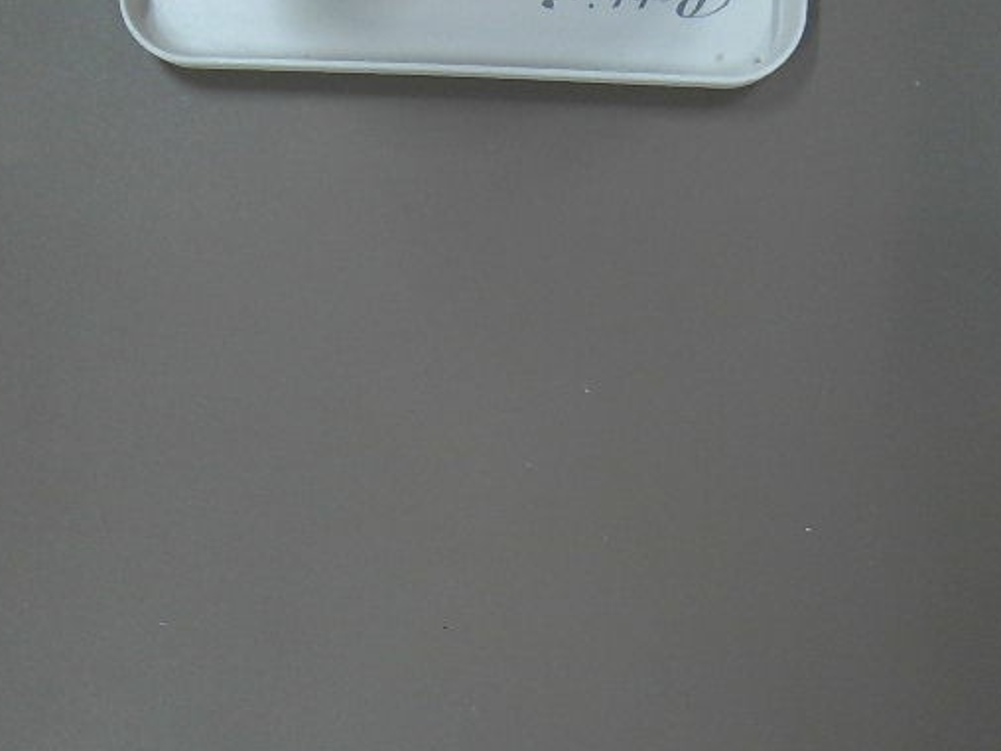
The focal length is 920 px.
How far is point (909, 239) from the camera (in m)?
0.401
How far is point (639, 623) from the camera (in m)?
0.394
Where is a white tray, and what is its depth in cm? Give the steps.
Pixel: (458, 26)
Opposite edges: (121, 12), (806, 12)
Span in pixels = 806 - 121 = 685 px
True span ~ 30.6 cm
Depth = focal length * true span / span in pixels = 920 * 30.6 / 685 = 41.1 cm
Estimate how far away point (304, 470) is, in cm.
40.1
